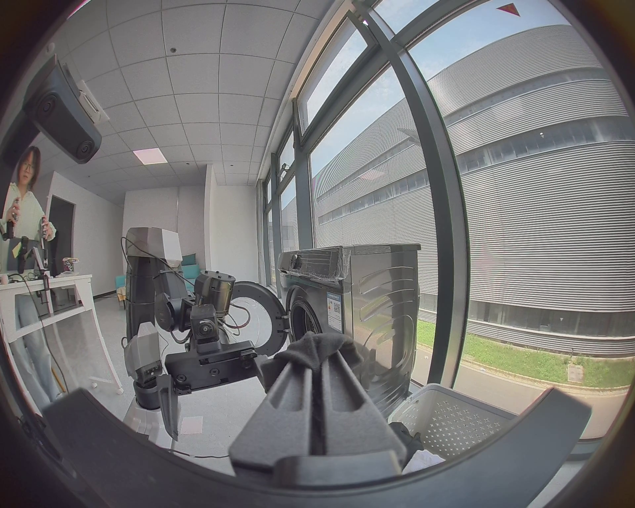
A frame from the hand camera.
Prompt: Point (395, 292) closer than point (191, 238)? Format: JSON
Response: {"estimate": true}

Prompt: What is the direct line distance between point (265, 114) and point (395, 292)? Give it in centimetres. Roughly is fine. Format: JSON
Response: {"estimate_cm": 320}

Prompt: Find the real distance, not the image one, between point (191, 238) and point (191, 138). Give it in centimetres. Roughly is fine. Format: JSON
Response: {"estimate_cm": 295}

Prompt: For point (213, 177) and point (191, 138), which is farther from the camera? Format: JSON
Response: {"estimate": "point (213, 177)"}

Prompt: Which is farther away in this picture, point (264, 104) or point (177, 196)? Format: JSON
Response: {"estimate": "point (177, 196)"}

